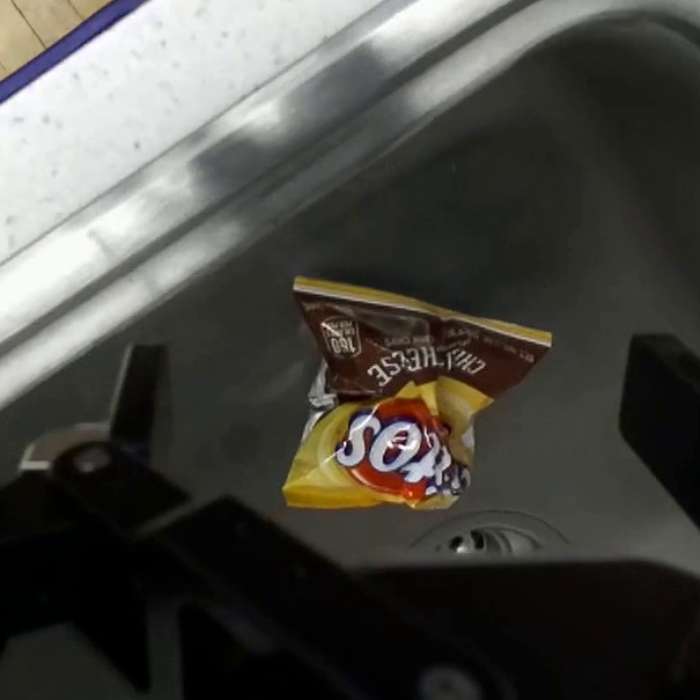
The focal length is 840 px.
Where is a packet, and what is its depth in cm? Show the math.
Position in the image: (422, 362)
Edges: (412, 506), (423, 302)
Size in the image = sqrt((423 - 412)^2 + (506 - 302)^2) = 204 px
Actual size: about 9.5 cm
Distance = focal length * actual size / size in the image = 840 * 9.5 / 204 = 39.1 cm
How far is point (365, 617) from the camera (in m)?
0.08
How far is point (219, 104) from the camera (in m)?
0.26
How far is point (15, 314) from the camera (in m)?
0.27
